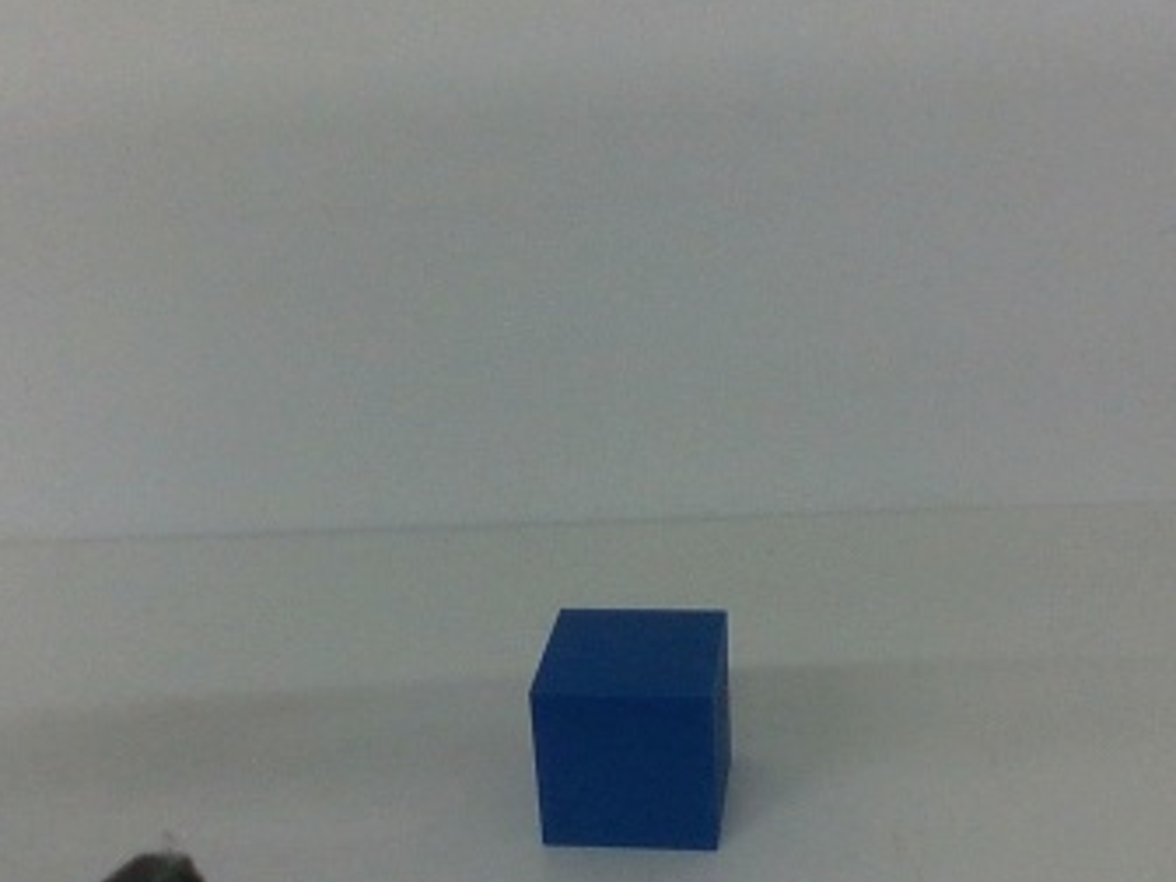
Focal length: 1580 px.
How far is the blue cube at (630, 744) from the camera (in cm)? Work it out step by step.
Real size ≈ 6.8 cm
Edge pixels: (630, 610), (630, 848)
Apparent size = 848 − 610 = 238 px
Depth = focal length × real size ÷ apparent size = 1580 × 6.8 ÷ 238 = 45.1 cm
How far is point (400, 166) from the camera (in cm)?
59.7
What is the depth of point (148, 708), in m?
0.54
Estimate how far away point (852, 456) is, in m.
0.64
